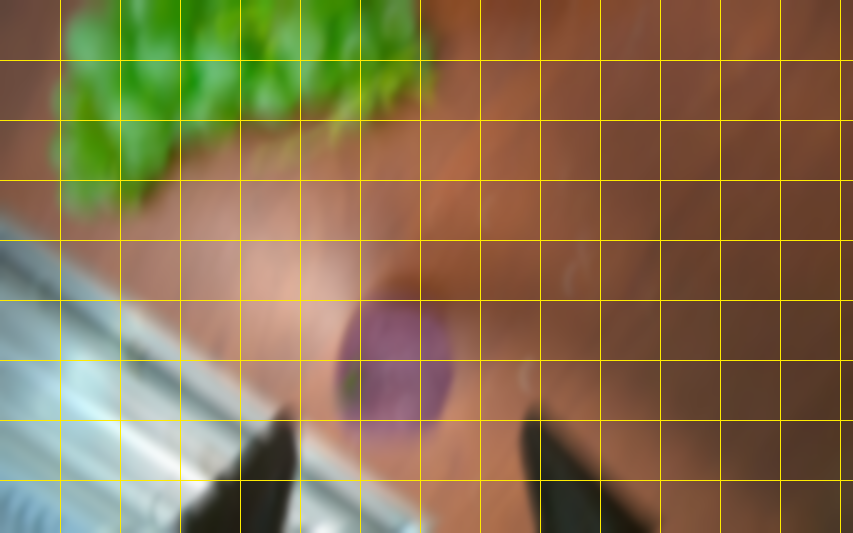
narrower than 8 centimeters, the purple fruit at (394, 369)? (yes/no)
Yes.
